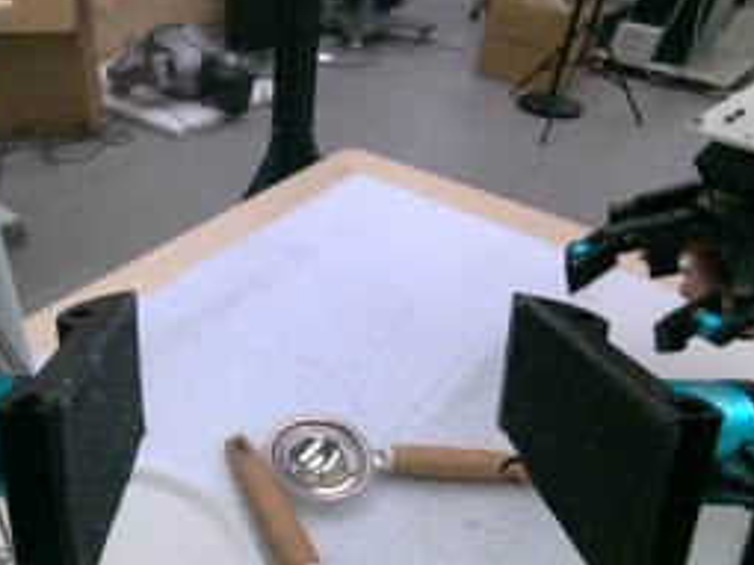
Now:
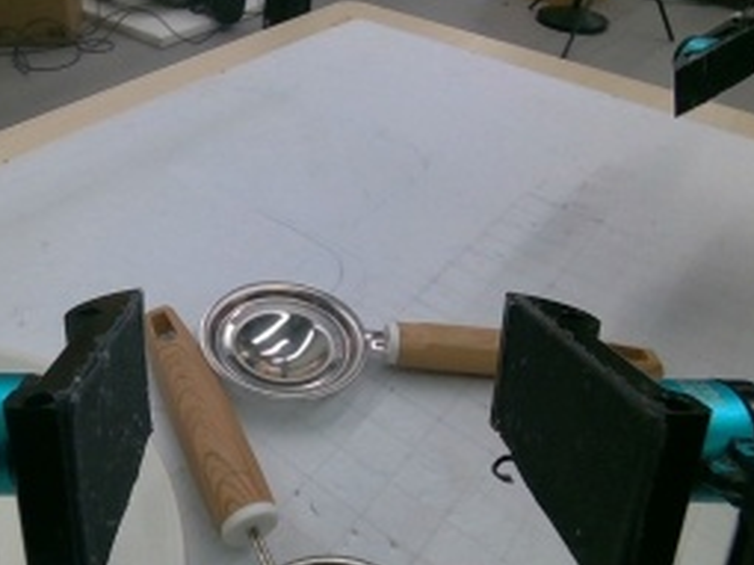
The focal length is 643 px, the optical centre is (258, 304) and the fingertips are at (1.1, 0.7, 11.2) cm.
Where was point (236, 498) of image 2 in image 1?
[300, 562]
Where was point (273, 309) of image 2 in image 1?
[311, 434]
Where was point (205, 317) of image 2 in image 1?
[267, 441]
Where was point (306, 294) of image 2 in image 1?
[331, 423]
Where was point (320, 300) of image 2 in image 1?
[341, 427]
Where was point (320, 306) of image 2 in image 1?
[342, 431]
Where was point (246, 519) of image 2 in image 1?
out of view
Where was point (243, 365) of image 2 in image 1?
[295, 475]
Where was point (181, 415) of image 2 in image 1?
[261, 512]
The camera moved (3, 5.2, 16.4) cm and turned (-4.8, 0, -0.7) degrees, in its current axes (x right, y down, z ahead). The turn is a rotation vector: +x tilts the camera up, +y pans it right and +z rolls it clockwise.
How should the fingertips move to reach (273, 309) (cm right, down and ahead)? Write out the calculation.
Match in image 1: (311, 434)
Lens distortion: small
Without the rotation = (311, 434) rotated by (4.8, 0, 0.7) degrees = (309, 379)
Disparity in y = 379 − 309 = 70 px
Pixels from centre = 379 − 304 = 75 px
Depth = (focal length × move down − pixels from centre × move ahead) ÷ disparity = (643 × 5.2 − 75 × 16.4) ÷ 70 = (3343.6 − 1230) ÷ 70 = 2113.6 ÷ 70 = 30.2 cm
Right of the camera = (x − centre x) × depth ÷ focal length = (273 − 258) × 30.2 ÷ 643 = 0.7 cm
Down from the camera = (y − centre y) × depth ÷ focal length = (309 − 304) × 30.2 ÷ 643 = 0.2 cm
Offset = (right, down, depth) − fingertips = (0.7, 0.2, 30.2) − (1.1, 0.7, 11.2) = (-0.4, -0.5, 19.0) cm
Is that point where the fingertips would close? no
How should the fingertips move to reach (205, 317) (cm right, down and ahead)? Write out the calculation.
Match in image 1: (267, 441)
Lens distortion: small
Without the rotation = (267, 441) rotated by (4.8, 0, 0.7) degrees = (266, 386)
Disparity in y = 386 − 317 = 69 px
Pixels from centre = 386 − 304 = 82 px
Depth = (focal length × move down − pixels from centre × move ahead) ÷ disparity = (643 × 5.2 − 82 × 16.4) ÷ 69 = (3343.6 − 1344.8) ÷ 69 = 1998.8 ÷ 69 = 29.0 cm
Right of the camera = (x − centre x) × depth ÷ focal length = (205 − 258) × 29.0 ÷ 643 = -2.4 cm
Down from the camera = (y − centre y) × depth ÷ focal length = (317 − 304) × 29.0 ÷ 643 = 0.6 cm
Offset = (right, down, depth) − fingertips = (-2.4, 0.6, 29.0) − (1.1, 0.7, 11.2) = (-3.5, -0.1, 17.8) cm
Is that point where the fingertips would close? no
